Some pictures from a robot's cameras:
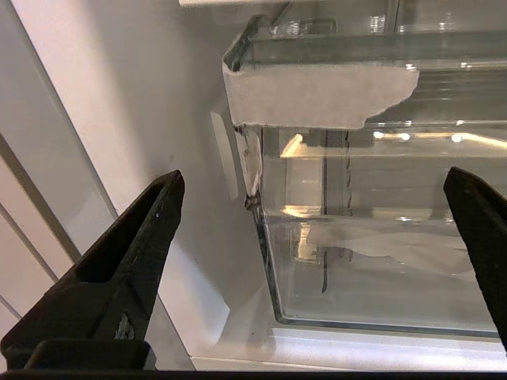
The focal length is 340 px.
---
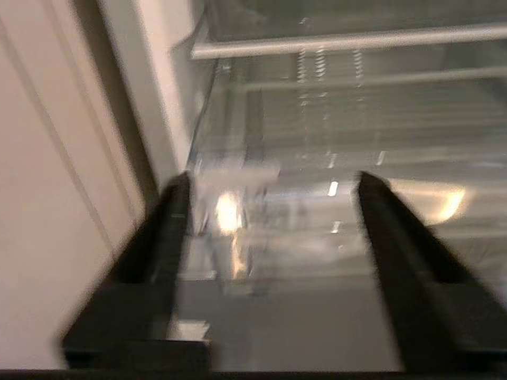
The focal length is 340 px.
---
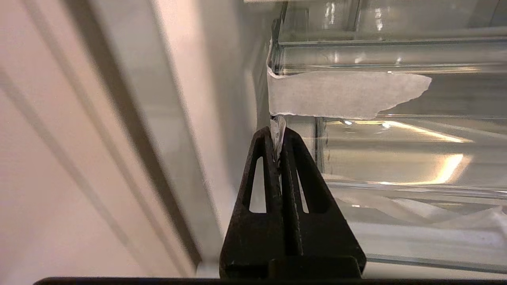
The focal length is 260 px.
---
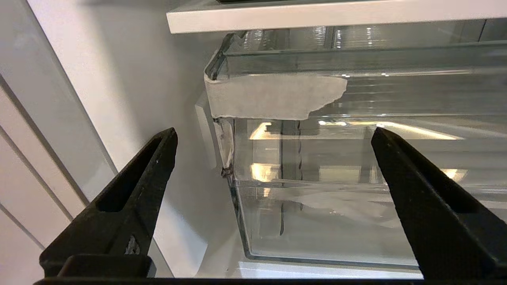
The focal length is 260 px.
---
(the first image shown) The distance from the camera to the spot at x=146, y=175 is 119 mm.
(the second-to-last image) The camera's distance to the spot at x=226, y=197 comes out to 189 mm.
